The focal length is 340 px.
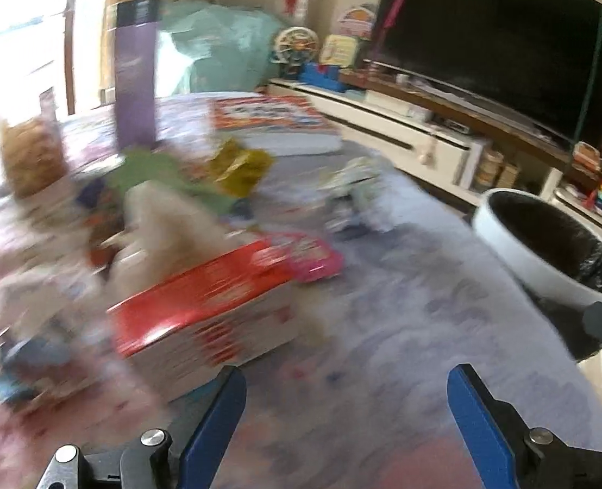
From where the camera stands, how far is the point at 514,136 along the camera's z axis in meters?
1.120

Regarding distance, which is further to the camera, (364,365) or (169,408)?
(364,365)

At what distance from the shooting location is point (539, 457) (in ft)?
0.165

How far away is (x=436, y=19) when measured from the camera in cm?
123.0

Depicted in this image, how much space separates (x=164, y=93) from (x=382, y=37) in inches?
43.79

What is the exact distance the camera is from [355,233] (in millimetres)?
278

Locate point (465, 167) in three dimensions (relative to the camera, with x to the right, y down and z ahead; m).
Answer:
(0.687, -0.347, 1.302)

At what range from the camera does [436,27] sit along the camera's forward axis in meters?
1.257

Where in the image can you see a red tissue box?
(211, 312)

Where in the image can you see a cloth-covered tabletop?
(395,322)

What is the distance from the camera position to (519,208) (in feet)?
1.225

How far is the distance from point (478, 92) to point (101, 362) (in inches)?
64.16

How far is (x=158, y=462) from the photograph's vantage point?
0.202ft

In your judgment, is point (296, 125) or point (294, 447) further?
point (296, 125)

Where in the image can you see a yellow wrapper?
(241,165)

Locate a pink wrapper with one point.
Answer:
(311, 257)

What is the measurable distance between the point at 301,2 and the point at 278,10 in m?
0.178

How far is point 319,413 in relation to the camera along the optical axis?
0.150m

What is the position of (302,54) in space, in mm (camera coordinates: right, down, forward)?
(-23, -1066, 1677)

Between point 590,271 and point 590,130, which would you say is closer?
point 590,271

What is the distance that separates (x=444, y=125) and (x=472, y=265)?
4.380 ft
